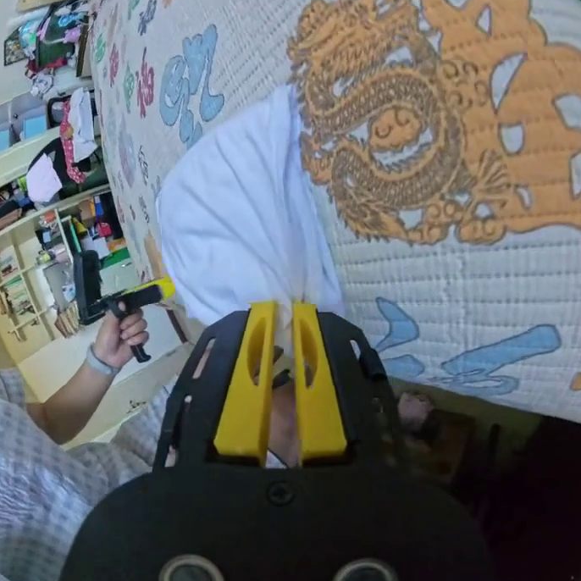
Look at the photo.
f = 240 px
Question: I need the actual distance from the spot at pixel (341, 185) to the spot at pixel (354, 102), not the on-screen one. (Unit: mm) A rough figure will do.
Answer: Approx. 47 millimetres

Question: Pick the nearer of the spot at pixel (341, 185) and the spot at pixel (367, 319).
Answer: The spot at pixel (341, 185)

Question: is the spot at pixel (236, 416) closer than 100 millimetres to the camera
(yes/no)
Answer: Yes

Question: What's the 3D distance the spot at pixel (474, 267) to the spot at pixel (186, 137) (mm)? A rough figure will do.
Answer: Approx. 286 millimetres

